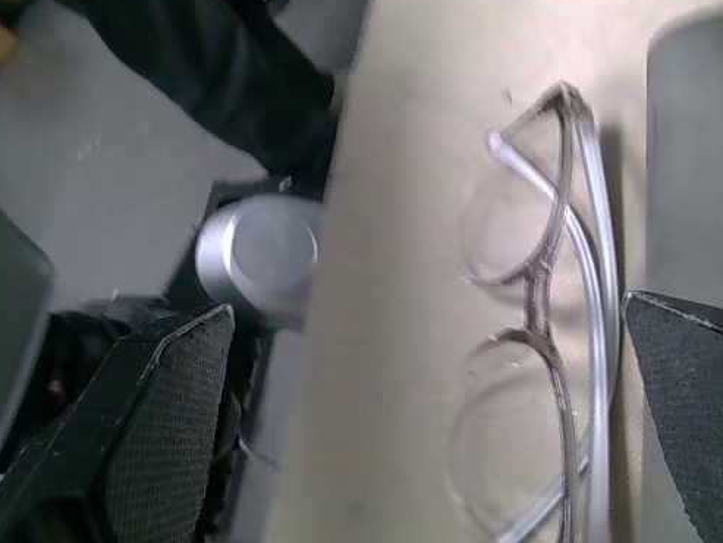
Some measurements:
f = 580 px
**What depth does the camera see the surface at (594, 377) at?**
Maybe 12.6 cm.

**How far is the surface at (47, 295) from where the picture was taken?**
Roughly 25.3 cm.

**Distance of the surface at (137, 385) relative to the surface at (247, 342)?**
That's roughly 33.2 cm.

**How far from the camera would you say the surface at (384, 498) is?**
Estimated at 15.0 cm.

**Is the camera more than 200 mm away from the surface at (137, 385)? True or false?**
false

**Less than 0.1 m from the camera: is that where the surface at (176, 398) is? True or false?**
true

